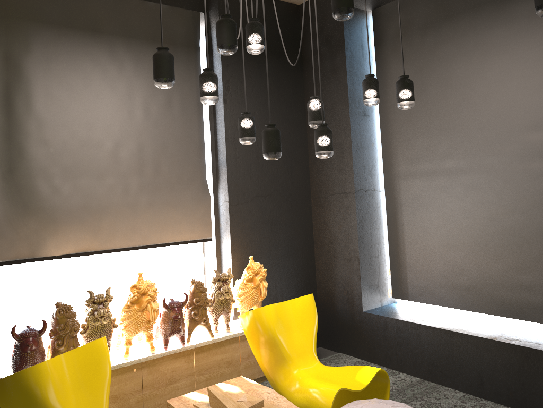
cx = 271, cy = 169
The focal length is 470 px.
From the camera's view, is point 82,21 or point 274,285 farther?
point 274,285

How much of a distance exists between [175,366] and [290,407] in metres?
1.15

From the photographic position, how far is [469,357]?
3.85m

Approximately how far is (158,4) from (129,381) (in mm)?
3437

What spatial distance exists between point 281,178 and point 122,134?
174 centimetres

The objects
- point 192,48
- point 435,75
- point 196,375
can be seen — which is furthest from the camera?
point 192,48

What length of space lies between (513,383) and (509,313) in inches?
24.7

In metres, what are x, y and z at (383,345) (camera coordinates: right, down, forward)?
(1.09, 1.71, 4.56)

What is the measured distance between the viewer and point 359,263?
480 centimetres

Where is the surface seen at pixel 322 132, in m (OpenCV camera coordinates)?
(0.34, -0.25, 3.12)

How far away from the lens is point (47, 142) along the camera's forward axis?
394 centimetres

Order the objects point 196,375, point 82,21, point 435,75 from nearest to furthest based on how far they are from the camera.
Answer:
point 196,375 → point 82,21 → point 435,75

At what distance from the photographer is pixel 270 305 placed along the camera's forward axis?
142 inches

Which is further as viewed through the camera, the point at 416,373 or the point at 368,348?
the point at 368,348

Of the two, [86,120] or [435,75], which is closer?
[86,120]

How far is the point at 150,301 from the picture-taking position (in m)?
3.65

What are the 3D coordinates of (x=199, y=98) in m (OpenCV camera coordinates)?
(-0.75, -0.75, 4.88)

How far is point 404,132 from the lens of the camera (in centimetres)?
486

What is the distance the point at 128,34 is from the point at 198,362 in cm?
304

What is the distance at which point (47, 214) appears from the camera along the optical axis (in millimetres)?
3877

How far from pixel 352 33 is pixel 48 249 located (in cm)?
362

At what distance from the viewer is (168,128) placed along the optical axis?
15.2 feet

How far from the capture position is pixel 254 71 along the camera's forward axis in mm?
5043
